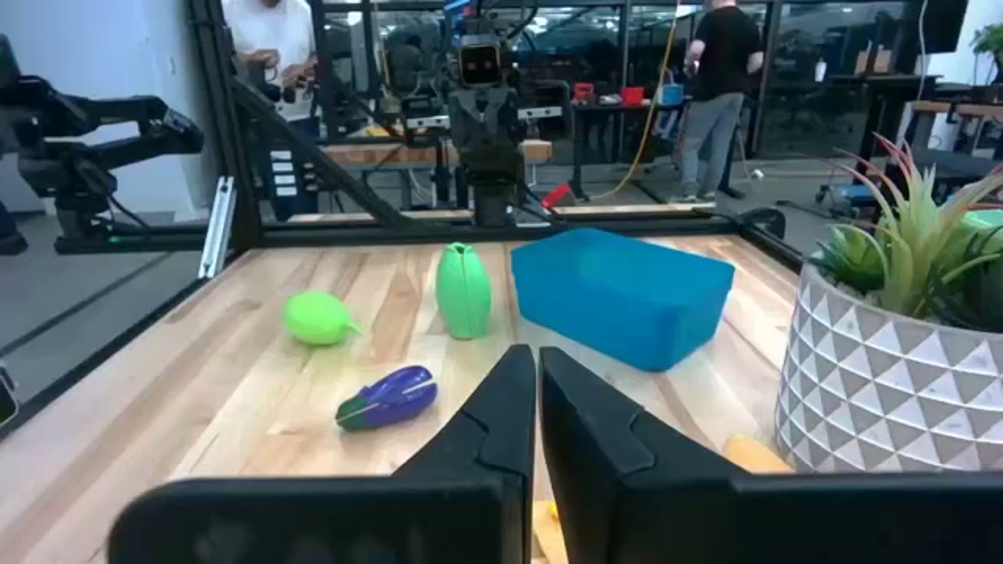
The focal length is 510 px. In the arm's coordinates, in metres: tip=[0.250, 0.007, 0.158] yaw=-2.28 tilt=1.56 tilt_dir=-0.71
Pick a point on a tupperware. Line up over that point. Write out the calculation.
Tupperware: pixel (618, 293)
Going straight down, the gripper lands: below the image
Error right in the image ≈ 0.088 m
Error up in the image ≈ 0.300 m
Image right, in the arm's axes = (cos(yaw), sin(yaw)) = (cos(-2.28), sin(-2.28)) = (-0.651, -0.759)
Image up, in the arm's axes = (-sin(yaw), cos(yaw)) = (0.759, -0.651)
Move = error right × image right + error up × image up = 0.088 × (-0.651, -0.759) + 0.300 × (0.759, -0.651) = (0.170, -0.262) m
New position = tip + move = (0.250, 0.007) + (0.170, -0.262) = (0.420, -0.255) m
Distance to move = √(0.170² + (-0.262)²) = 0.312 m
Lined up before the move (within 0.02 m)? 0.312 ≥ 0.02, so no
